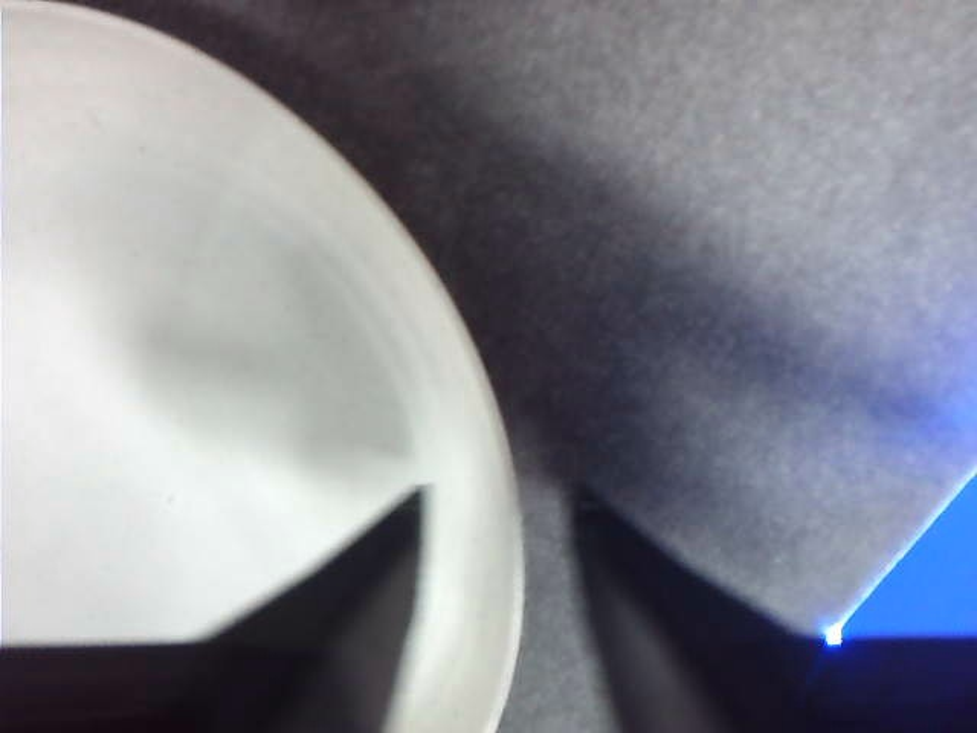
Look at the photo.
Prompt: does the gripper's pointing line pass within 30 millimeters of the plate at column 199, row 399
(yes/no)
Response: No

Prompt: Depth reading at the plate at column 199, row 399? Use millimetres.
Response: 140

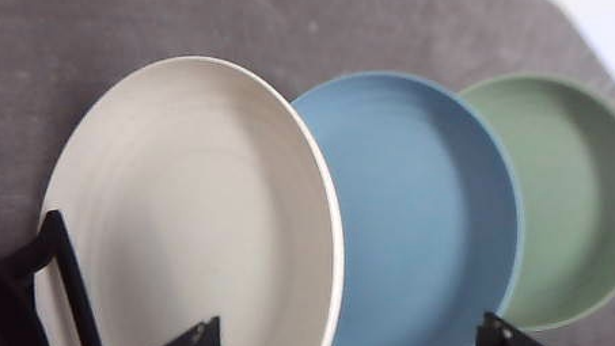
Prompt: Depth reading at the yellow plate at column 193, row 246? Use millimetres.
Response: 320

